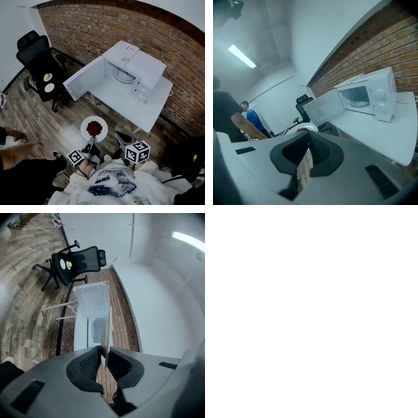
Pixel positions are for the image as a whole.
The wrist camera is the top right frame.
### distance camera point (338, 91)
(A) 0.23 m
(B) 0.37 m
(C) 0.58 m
C

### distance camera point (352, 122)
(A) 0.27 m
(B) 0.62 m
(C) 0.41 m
C

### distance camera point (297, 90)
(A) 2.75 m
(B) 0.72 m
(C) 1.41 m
A

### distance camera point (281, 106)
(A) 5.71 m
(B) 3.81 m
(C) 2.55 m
C

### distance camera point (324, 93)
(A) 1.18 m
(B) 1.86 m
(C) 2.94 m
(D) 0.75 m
B

